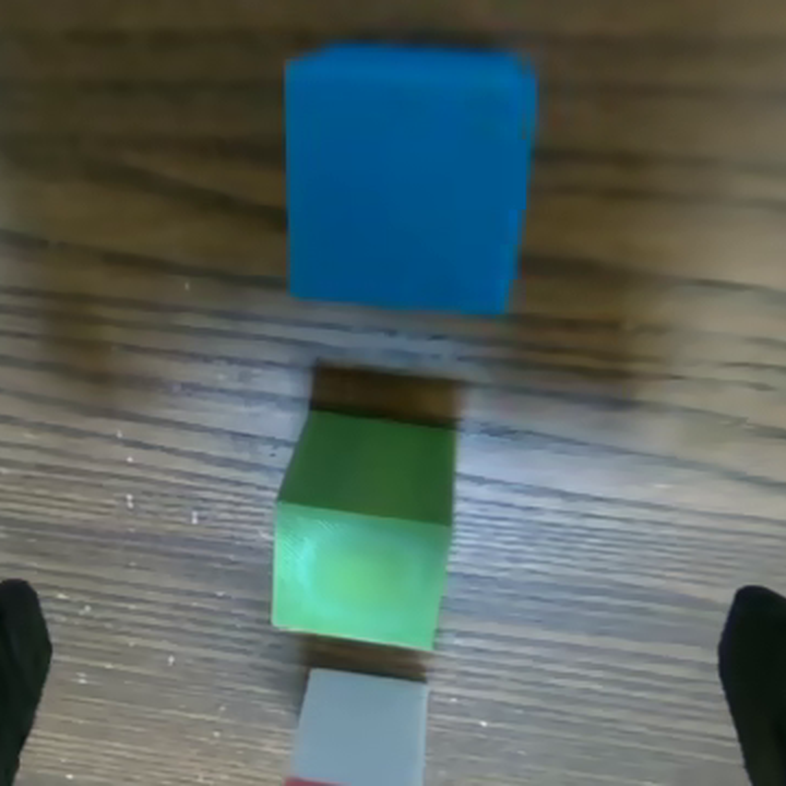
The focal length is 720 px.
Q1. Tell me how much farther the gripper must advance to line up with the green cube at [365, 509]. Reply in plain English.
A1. Still 0.4 inches.

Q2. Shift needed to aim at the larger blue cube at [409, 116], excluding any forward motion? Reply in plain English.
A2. Approximately 0.1 inches to the right and 2.5 inches up.

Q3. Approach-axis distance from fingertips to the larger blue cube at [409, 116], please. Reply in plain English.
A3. Around 0.3 inches to go.

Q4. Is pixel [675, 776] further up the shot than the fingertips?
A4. No.

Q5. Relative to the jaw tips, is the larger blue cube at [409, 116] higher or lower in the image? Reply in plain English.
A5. In the image, the larger blue cube at [409, 116] appears higher than the jaw tips.

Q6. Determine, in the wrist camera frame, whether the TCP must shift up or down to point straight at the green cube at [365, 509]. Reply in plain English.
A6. In the picture, up.

